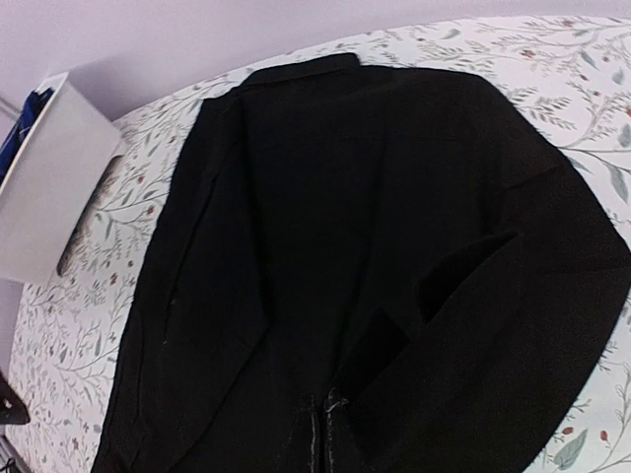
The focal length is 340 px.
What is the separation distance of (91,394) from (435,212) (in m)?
0.451

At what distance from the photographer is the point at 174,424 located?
26.6cm

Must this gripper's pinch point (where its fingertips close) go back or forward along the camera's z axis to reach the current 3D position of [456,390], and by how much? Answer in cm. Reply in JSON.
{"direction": "forward", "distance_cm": 9.4}

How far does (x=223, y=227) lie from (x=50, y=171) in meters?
0.324

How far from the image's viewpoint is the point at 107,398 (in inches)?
12.54

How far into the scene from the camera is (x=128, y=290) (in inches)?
14.44

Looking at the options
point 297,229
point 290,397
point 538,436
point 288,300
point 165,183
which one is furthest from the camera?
point 165,183

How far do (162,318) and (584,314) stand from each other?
369mm

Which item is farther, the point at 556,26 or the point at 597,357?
the point at 556,26

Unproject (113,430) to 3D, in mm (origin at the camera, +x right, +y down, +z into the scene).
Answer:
(-235, 226, 293)

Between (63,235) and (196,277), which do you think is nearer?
(196,277)

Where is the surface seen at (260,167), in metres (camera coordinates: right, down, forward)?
(-0.058, -0.069, 0.336)

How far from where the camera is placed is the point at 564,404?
15.9cm

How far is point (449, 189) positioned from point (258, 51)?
353 mm

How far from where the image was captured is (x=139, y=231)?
39.5 cm

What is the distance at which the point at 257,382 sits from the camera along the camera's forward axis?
25.1 centimetres

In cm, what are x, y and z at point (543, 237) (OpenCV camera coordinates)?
(16.2, 0.2, 20.3)

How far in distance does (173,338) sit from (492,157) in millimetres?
327

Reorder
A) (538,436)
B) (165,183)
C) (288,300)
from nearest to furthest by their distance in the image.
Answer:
(538,436), (288,300), (165,183)

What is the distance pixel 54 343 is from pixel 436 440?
0.546 meters

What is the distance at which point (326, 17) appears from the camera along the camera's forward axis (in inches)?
14.66

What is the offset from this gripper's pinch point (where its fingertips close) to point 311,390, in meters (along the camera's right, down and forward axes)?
(-0.006, 0.064, 0.139)

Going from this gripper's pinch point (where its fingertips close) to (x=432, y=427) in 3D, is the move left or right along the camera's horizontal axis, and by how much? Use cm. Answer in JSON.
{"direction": "right", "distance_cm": 7.3}

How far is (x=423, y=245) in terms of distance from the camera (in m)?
0.239

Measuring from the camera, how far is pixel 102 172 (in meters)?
0.467

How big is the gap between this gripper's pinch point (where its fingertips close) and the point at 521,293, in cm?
17.3

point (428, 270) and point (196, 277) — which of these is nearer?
point (428, 270)
